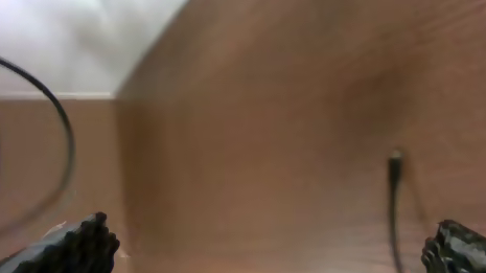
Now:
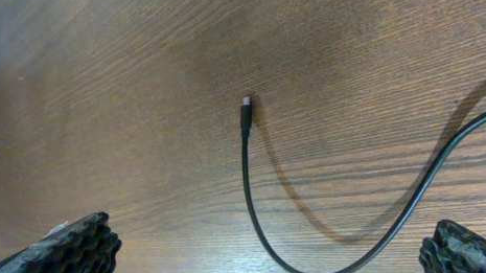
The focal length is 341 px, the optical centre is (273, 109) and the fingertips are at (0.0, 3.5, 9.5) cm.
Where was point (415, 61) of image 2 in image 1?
out of view
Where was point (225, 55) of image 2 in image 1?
[374, 109]
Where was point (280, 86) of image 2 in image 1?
[436, 142]
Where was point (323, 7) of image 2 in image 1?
out of view
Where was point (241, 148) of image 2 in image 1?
[387, 197]
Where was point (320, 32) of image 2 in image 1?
out of view
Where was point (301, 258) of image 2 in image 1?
out of view
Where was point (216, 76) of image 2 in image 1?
[363, 127]
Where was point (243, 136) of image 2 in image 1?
[389, 187]
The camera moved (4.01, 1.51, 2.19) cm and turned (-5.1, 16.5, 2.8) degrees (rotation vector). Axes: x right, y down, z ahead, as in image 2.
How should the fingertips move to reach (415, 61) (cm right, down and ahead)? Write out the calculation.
Match in image 1: out of view, so can't triangulate
Estimated depth ≈ 20.0 cm
Right of the camera = (x − centre x) × depth / focal length = (415 − 273) × 20.0 / 341 = 8.3 cm
Down from the camera = (y − centre y) × depth / focal length = (61 − 109) × 20.0 / 341 = -2.8 cm
From the fingertips = (right, down, depth) − fingertips = (8.3, -2.8, 20.0) − (0.0, 3.5, 9.5) = (8.3, -6.3, 10.5) cm
Is that point where the fingertips would close? no
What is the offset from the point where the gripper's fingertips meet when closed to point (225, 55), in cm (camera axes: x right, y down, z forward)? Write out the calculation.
Match in image 1: (374, 109)
Lens distortion: small
Without the rotation = (374, 109) rotated by (5.1, -16.5, -2.8) degrees = (272, 77)
Disparity in x = 272 − 225 = 47 px
Pixels from centre = 272 − 273 = -1 px
Depth = (focal length × move right − pixels from centre × move ahead) / disparity = (341 × 4.01 − (-1) × 2.19) / 47 = (1367.41 − (-2.19)) / 47 = 1369.6 / 47 = 29.1 cm
Right of the camera = (x − centre x) × depth / focal length = (225 − 273) × 29.1 / 341 = -4.1 cm
Down from the camera = (y − centre y) × depth / focal length = (55 − 109) × 29.1 / 341 = -4.6 cm
From the fingertips = (right, down, depth) − fingertips = (-4.1, -4.6, 29.1) − (0.0, 3.5, 9.5) = (-4.1, -8.1, 19.6) cm
Is that point where the fingertips would close? no
